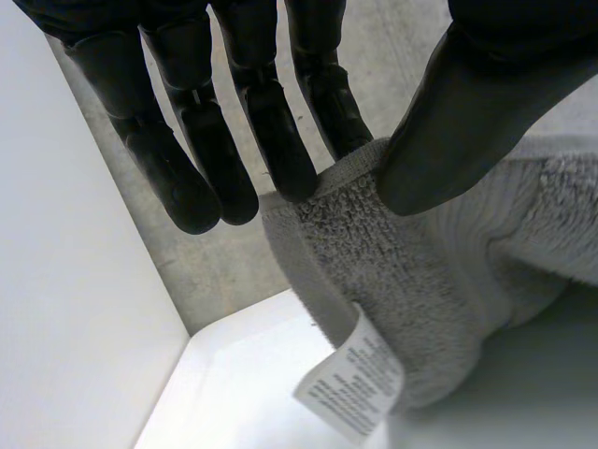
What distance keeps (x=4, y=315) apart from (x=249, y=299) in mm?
410

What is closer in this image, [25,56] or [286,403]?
[286,403]

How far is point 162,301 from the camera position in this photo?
619mm

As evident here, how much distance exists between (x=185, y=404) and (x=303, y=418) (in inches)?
6.53

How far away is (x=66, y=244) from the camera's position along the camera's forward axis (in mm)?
440

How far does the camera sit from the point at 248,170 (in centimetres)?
66.4

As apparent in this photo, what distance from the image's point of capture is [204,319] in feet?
2.241

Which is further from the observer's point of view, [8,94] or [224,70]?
[224,70]

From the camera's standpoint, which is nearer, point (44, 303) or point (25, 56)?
point (44, 303)

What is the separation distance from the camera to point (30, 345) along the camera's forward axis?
1.071 ft

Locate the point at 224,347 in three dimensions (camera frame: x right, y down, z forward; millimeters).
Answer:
(-110, 175, 534)

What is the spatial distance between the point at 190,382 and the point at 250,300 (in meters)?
0.232

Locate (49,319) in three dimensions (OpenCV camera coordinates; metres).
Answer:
(-0.249, 0.091, 0.361)

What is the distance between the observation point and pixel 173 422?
392 millimetres

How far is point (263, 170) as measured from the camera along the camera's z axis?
2.184 feet

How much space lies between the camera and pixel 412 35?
665mm

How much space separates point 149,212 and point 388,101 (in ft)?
1.575
